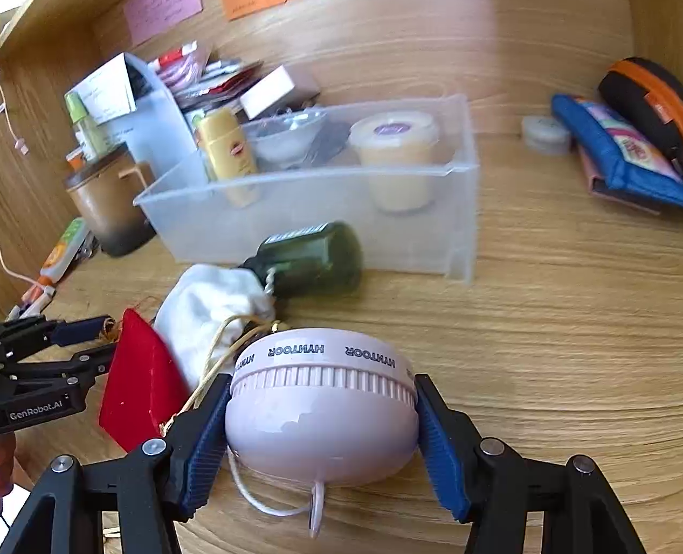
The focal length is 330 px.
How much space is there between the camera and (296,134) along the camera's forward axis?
13.03 inches

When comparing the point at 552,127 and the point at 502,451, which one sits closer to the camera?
the point at 502,451

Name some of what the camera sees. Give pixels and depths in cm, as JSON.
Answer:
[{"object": "table", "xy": [568, 345], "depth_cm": 14.6}, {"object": "bin", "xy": [326, 211], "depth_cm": 19.3}, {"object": "bottle", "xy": [315, 259], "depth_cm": 17.3}, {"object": "round pale-pink gadget", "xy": [321, 415], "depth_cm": 7.4}]

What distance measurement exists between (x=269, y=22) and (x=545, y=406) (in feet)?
1.585

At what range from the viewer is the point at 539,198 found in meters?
0.249

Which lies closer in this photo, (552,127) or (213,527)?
(213,527)

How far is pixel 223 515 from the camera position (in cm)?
11.4

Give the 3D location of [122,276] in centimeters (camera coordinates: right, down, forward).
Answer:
(-22.8, -0.4, 29.4)

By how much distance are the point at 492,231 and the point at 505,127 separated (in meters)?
0.227

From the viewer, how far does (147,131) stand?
0.344 m

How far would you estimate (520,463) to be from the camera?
0.064 meters

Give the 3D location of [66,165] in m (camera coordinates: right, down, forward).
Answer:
(-0.417, -0.184, 0.360)

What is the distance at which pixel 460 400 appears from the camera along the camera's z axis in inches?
5.52

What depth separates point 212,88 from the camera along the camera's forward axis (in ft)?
1.015

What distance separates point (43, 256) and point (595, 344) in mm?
608

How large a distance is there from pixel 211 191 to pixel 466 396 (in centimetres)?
19.5

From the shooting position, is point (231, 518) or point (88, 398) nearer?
point (231, 518)

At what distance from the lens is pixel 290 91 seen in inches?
13.12
